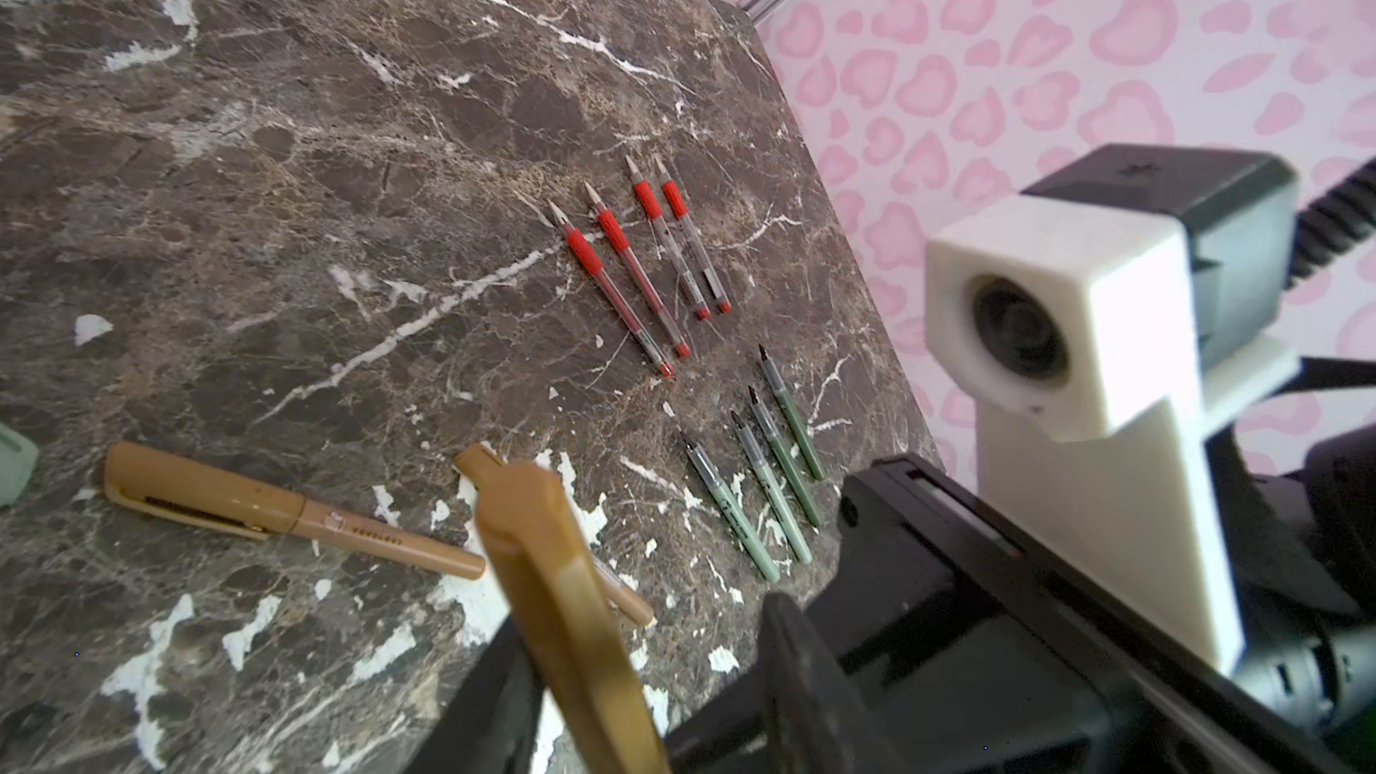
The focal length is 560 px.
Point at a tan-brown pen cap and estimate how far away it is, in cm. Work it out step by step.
Pixel: (172, 487)
Edges: (192, 524), (209, 466)
Span in the image = √((209 − 192)² + (524 − 466)²) = 60 px
Real span ≈ 2.0 cm
Distance from the camera = focal length × real span / span in the image = 560 × 2.0 / 60 = 18.7 cm
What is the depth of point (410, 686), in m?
0.219
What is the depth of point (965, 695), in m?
0.103
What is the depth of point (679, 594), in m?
0.334
